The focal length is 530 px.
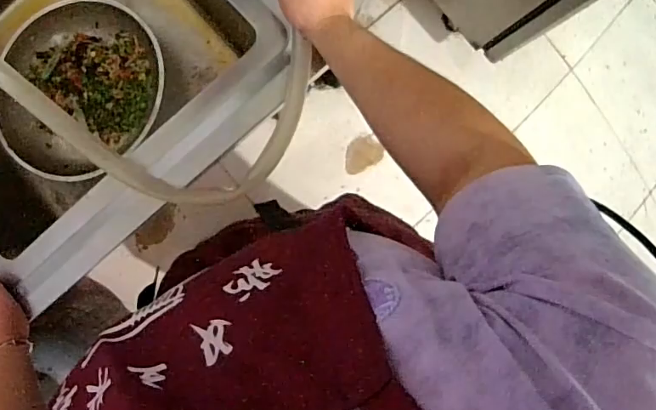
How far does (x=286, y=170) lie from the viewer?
140.1cm

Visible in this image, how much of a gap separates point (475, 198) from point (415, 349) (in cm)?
13.5

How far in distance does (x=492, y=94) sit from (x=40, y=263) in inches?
52.53

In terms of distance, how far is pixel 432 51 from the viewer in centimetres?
148.6

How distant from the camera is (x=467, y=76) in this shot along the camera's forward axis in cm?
148.5

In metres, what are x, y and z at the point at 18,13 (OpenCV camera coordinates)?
(-0.504, -0.311, 0.713)

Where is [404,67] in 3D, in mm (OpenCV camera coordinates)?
(68, -114, 433)

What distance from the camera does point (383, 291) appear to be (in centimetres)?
26.4

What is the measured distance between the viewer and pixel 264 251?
0.315 m

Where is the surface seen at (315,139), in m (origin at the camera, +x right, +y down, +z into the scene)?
(-0.031, -0.171, 1.366)

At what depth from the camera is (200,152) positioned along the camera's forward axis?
21.43 inches

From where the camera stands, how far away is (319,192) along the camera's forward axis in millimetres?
1457

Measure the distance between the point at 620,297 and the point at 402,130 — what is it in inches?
9.99

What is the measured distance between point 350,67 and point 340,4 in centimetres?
8.2

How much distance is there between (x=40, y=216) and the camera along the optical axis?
764mm

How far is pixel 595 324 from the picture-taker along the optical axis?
20.2cm
